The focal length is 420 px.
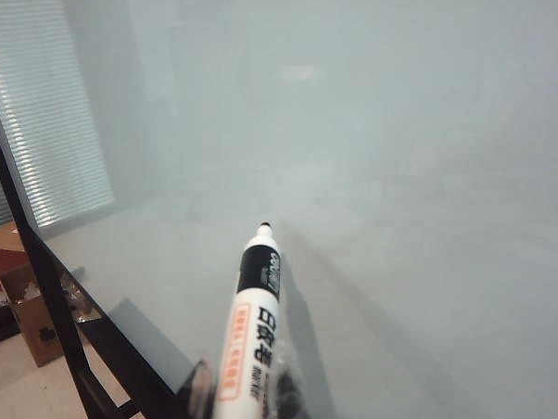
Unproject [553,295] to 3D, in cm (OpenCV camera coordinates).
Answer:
(7.8, 2.4, 11.9)

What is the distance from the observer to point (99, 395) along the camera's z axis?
3.246 ft

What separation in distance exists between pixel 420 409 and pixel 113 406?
95.7cm

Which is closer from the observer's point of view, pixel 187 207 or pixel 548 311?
pixel 548 311

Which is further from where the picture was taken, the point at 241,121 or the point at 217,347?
the point at 217,347

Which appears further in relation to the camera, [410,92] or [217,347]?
[217,347]

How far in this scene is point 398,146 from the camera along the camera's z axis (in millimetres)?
141

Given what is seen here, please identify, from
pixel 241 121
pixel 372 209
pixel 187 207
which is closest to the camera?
pixel 372 209

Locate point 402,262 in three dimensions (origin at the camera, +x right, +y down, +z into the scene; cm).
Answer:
(4.6, 2.0, 15.5)

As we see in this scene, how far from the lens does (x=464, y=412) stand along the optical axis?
158 millimetres

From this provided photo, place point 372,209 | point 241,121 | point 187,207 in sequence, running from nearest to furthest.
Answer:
point 372,209
point 241,121
point 187,207

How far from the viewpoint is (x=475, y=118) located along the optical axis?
120 millimetres

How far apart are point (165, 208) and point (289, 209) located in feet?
0.462

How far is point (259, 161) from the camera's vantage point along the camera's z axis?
0.662 feet

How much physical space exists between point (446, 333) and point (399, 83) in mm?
89

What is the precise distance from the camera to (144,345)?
0.465 meters

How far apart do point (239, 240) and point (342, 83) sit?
119 millimetres

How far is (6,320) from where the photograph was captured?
67.58 inches

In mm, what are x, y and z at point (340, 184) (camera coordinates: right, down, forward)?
(24, -10, 166)

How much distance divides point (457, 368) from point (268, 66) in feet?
0.453

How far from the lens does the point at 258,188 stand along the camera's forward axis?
209mm

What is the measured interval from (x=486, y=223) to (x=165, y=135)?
0.655 feet

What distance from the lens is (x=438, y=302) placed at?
0.488 ft
